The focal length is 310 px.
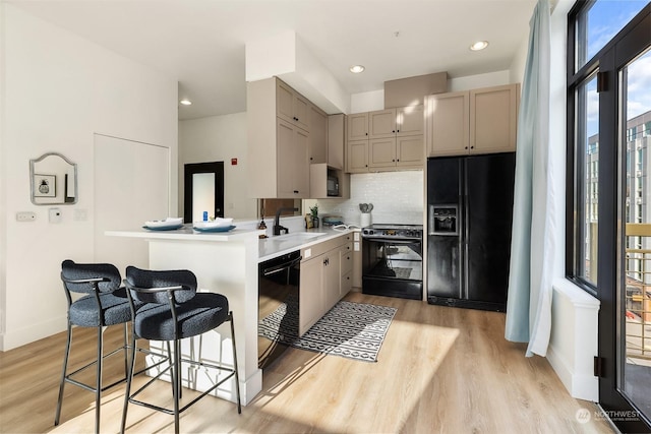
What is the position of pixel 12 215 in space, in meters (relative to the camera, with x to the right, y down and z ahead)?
(-2.63, -0.01, 2.62)

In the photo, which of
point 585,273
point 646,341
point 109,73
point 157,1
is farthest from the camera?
point 109,73

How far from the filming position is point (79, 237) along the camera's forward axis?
123 inches

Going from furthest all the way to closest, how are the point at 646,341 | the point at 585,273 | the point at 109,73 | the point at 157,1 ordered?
1. the point at 109,73
2. the point at 157,1
3. the point at 585,273
4. the point at 646,341

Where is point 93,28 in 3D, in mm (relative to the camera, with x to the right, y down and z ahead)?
(-2198, -1779, 2943)

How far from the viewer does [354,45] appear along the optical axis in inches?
129

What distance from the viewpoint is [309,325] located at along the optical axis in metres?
2.91

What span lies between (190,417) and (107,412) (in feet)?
1.60

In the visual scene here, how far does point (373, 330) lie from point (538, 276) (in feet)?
4.70

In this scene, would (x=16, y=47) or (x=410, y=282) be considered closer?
(x=16, y=47)

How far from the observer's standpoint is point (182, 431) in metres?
1.61

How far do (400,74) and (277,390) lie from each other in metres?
3.84

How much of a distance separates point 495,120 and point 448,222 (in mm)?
1243

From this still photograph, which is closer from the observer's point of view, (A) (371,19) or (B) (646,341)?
(B) (646,341)

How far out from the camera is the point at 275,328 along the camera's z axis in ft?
7.47

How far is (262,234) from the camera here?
323 cm

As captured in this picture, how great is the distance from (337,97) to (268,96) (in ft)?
4.15

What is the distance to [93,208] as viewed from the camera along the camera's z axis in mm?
3236

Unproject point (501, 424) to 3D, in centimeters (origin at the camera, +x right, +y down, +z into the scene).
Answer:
(95, 111, 167)

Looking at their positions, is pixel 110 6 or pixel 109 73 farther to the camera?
pixel 109 73

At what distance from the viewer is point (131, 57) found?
3482 mm

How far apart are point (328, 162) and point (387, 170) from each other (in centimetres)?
85

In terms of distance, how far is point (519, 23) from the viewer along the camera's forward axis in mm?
2934
